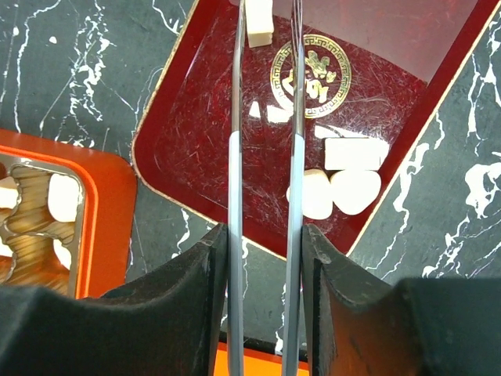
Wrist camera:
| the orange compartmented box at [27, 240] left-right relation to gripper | Left |
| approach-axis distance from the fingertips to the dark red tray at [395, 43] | 139 mm |
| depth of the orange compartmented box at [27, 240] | 217 mm |
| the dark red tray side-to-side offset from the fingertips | Right 86 mm |
